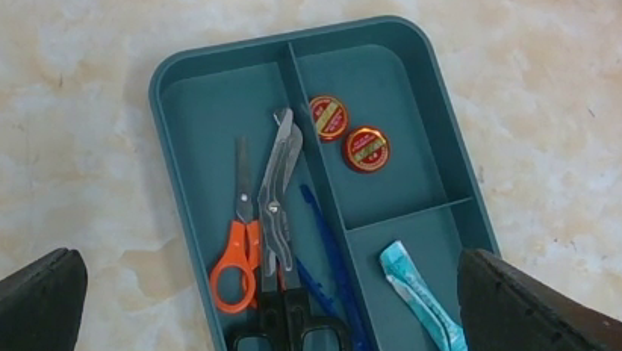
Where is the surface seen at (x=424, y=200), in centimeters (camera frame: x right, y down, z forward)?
(6.3, 1.4, 37.1)

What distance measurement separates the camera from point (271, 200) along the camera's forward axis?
0.342 m

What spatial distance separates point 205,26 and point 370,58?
9.6 centimetres

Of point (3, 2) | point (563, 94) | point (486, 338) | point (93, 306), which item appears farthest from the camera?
point (563, 94)

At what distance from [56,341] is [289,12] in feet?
0.926

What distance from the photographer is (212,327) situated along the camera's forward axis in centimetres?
30.2

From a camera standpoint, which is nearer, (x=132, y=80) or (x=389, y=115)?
(x=132, y=80)

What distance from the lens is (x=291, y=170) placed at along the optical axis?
1.142ft

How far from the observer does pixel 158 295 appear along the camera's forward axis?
32.1 centimetres

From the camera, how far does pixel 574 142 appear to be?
0.409 m

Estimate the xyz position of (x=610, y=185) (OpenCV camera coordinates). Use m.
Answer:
(0.182, 0.006, 0.410)

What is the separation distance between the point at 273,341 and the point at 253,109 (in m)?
0.123

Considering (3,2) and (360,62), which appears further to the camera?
(360,62)

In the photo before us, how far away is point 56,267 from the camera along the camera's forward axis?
0.423ft

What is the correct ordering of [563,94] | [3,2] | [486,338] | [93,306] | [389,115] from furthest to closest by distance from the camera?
[563,94]
[389,115]
[3,2]
[93,306]
[486,338]

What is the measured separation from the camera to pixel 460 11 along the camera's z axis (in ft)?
1.339

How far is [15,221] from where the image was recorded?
309 mm

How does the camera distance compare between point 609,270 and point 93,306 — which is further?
point 609,270

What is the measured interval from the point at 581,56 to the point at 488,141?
9.3cm

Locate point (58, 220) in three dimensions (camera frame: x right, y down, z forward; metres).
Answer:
(-0.125, 0.022, 0.315)

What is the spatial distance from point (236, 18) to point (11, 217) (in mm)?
160

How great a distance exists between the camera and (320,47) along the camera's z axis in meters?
0.368

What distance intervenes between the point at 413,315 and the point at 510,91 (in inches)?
5.95
